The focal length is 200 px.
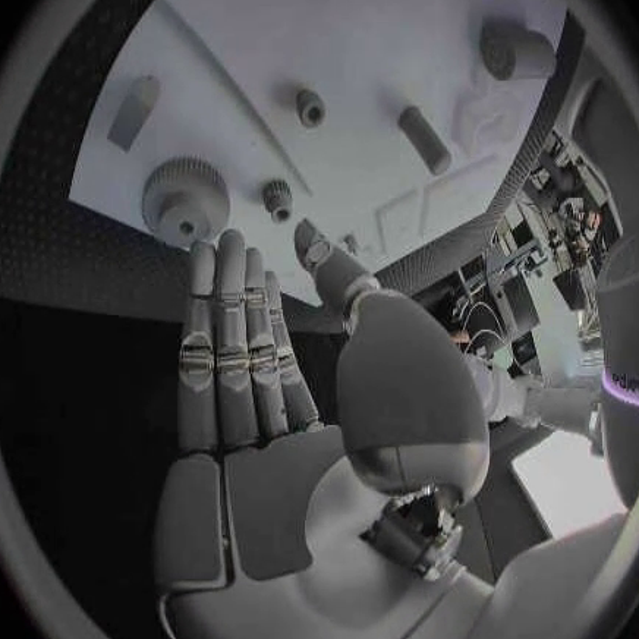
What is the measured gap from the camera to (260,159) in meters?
0.111

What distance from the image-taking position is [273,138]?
0.334 ft

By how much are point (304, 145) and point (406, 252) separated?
285 mm

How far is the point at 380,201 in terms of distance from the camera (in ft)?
0.624

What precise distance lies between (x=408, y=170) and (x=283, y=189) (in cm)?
12.1

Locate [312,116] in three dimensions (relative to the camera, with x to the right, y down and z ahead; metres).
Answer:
(-0.004, -0.080, 0.077)

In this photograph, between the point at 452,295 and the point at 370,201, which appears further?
the point at 452,295

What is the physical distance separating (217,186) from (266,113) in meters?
0.050

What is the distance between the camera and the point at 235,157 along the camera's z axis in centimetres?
10.3

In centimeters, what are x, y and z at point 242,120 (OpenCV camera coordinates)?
(-4.4, -9.0, 8.5)

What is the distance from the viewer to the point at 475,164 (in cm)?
16.3

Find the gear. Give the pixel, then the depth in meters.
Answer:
(179, 198), 0.093 meters

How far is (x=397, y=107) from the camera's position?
0.298 ft

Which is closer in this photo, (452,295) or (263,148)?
(263,148)

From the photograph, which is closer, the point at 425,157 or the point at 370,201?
the point at 425,157

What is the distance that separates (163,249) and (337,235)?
18.2 centimetres

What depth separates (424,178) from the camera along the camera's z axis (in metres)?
0.171

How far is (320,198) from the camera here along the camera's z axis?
16.3 cm
